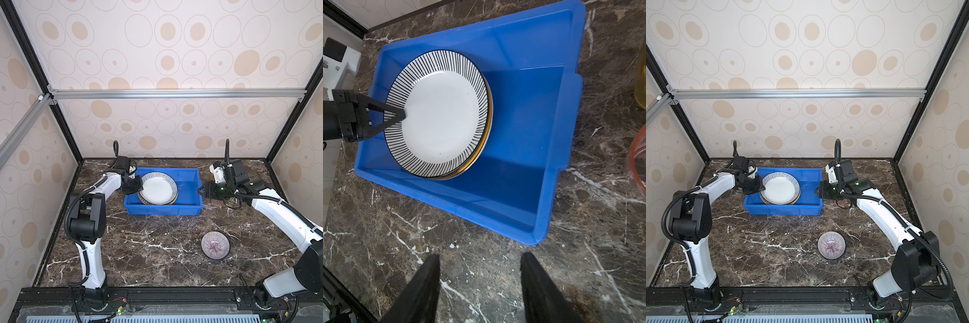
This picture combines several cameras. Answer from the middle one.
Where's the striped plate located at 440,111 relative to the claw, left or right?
Left.
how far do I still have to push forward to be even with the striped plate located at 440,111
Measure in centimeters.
Around 27.9 centimeters.
